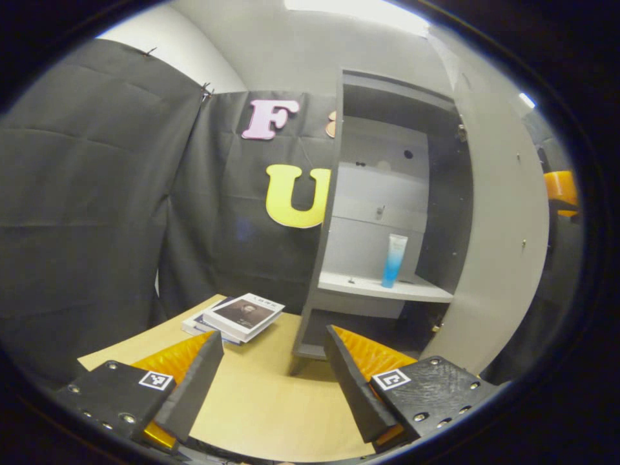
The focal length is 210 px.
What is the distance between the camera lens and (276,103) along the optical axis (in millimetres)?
967

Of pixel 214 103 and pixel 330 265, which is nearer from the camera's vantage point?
pixel 330 265

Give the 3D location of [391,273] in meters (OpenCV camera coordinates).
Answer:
(0.197, 0.107, 0.454)

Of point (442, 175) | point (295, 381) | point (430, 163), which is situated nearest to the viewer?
point (295, 381)

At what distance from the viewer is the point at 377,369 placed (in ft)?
0.287

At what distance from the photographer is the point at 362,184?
70.5 cm

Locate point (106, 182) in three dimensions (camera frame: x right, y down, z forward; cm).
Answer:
(-81.0, -24.6, 50.3)

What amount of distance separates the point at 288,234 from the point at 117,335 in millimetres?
1033

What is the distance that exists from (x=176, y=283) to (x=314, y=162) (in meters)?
1.008

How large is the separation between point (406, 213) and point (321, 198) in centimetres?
37.4

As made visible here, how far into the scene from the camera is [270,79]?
6.523ft

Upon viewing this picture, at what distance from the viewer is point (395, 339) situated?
20.42 inches

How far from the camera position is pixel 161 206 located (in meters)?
0.838

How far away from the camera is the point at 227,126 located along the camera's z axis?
0.953 m

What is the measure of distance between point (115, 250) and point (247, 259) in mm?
632

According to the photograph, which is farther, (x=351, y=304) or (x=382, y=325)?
(x=351, y=304)

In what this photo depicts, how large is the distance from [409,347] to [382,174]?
650mm

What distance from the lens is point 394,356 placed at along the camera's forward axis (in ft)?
0.314

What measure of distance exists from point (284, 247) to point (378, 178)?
0.521m

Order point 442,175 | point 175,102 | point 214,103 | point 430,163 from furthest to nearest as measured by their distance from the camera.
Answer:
1. point 214,103
2. point 175,102
3. point 430,163
4. point 442,175

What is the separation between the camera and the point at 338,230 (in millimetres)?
716

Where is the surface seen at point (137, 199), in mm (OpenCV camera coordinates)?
(-772, -177, 682)
